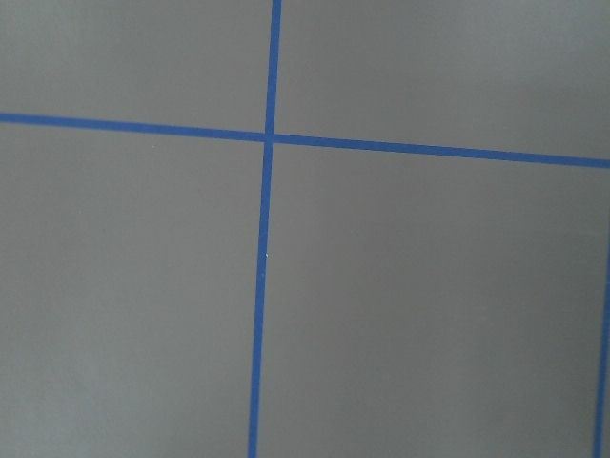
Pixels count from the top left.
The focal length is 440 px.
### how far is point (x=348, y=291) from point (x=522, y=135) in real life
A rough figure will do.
0.27 meters

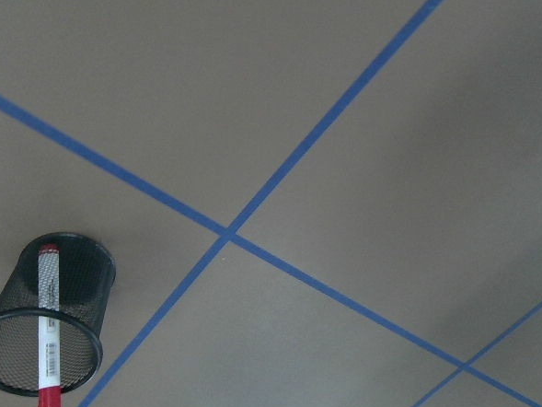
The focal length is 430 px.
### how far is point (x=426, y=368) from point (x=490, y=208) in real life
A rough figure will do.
0.26 meters

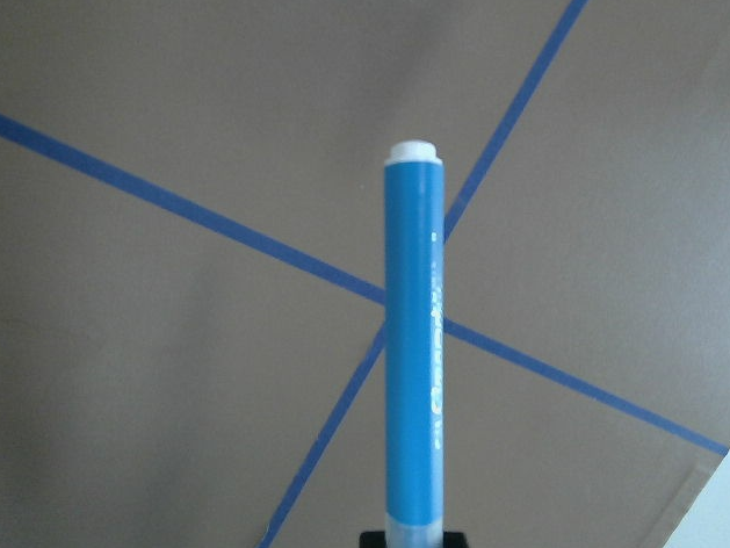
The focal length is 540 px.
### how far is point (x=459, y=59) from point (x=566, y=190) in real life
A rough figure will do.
0.12 meters

